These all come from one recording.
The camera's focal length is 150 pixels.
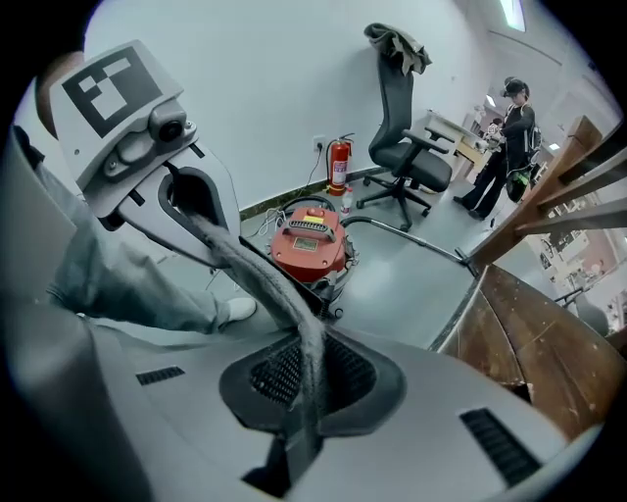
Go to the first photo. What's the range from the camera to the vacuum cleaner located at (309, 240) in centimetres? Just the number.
41.7
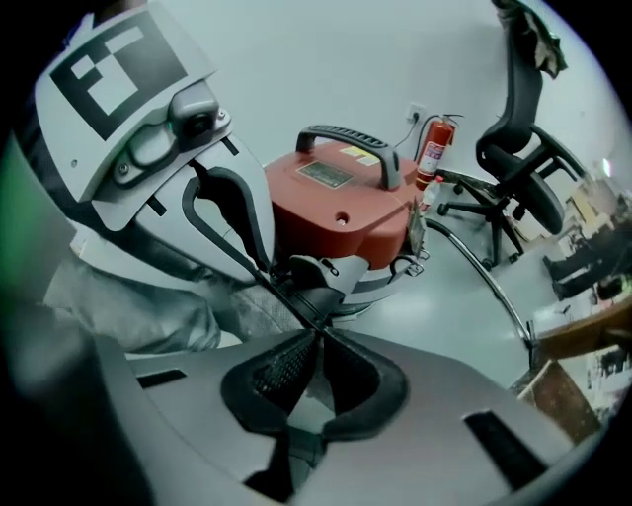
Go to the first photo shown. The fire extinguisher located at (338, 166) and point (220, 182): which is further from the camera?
fire extinguisher located at (338, 166)
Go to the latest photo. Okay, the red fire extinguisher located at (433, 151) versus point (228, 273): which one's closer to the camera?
point (228, 273)
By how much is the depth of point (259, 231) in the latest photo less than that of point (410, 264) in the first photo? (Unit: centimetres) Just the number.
75.7
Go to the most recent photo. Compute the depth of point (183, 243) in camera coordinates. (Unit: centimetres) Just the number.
8.3
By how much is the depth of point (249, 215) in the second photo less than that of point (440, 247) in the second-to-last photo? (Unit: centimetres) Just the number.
84.2
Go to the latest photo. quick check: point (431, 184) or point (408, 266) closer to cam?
point (408, 266)
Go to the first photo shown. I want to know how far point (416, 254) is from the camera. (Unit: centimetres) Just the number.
92.2
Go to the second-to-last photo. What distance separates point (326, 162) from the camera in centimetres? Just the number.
105.7
